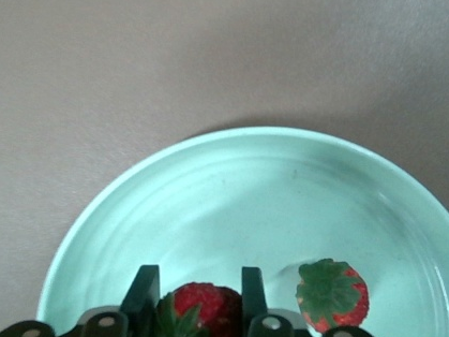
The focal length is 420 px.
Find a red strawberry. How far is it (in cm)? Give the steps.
Pixel: (332, 294)
Endpoints: (298, 301), (365, 286)
Apparent size = √((365 - 298)² + (301 - 286)²) = 69 px
Physical size ≈ 2.9 cm
Depth = focal length × physical size / apparent size = 420 × 2.9 / 69 = 17.7 cm
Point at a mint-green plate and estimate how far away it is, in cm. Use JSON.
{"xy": [275, 200], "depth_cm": 19.3}
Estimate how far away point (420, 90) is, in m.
0.196
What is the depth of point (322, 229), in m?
0.194
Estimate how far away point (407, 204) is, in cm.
17.8
